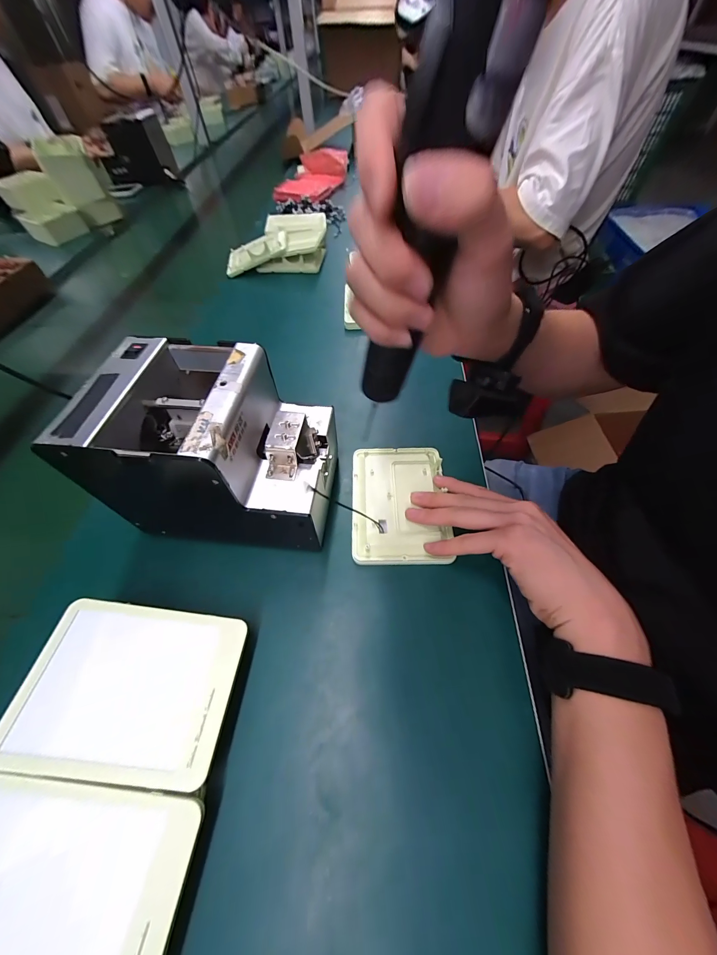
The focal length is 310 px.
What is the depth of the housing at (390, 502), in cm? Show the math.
Endpoints: (403, 448), (403, 564)
Real size ≈ 12.2 cm
Size in pixels = 564 - 448 = 116 px
Distance = focal length × real size / size in pixels = 310 × 12.2 / 116 = 32.6 cm
